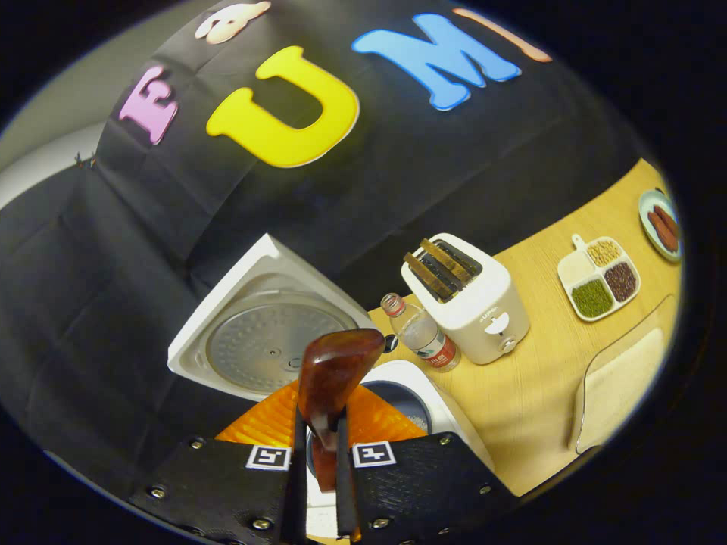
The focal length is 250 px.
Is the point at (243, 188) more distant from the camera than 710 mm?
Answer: no
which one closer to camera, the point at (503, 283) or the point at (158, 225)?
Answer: the point at (503, 283)
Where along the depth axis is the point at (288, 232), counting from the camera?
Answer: approx. 591 mm
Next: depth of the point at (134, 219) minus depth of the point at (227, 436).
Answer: approx. 468 mm
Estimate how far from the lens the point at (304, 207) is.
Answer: approx. 551 mm
